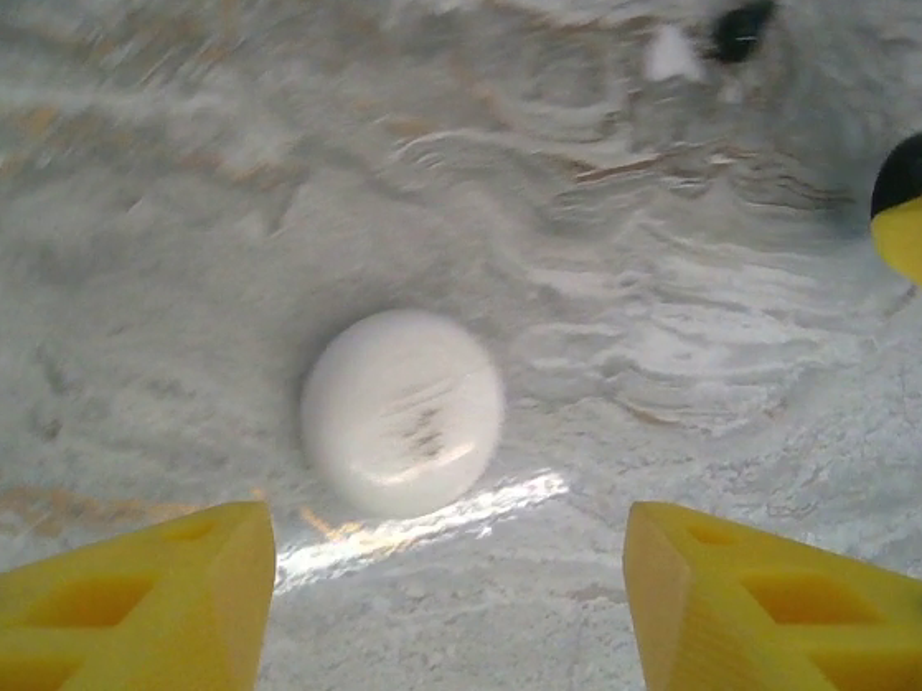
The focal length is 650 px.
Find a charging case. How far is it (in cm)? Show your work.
Pixel: (401, 413)
Edge pixels: (337, 494), (466, 332)
Apparent size = sqrt((466 - 337)^2 + (494 - 332)^2) = 207 px
Actual size ≈ 4.8 cm
Distance from the camera = focal length * actual size / apparent size = 650 * 4.8 / 207 = 15.1 cm
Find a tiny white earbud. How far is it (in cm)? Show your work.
Pixel: (672, 55)
Edge pixels: (672, 23), (674, 76)
Apparent size = sqrt((674 - 672)^2 + (76 - 23)^2) = 53 px
Actual size ≈ 1.6 cm
Distance from the camera = focal length * actual size / apparent size = 650 * 1.6 / 53 = 19.6 cm
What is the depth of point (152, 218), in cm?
14.0
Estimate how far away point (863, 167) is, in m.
0.244
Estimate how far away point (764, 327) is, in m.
0.224
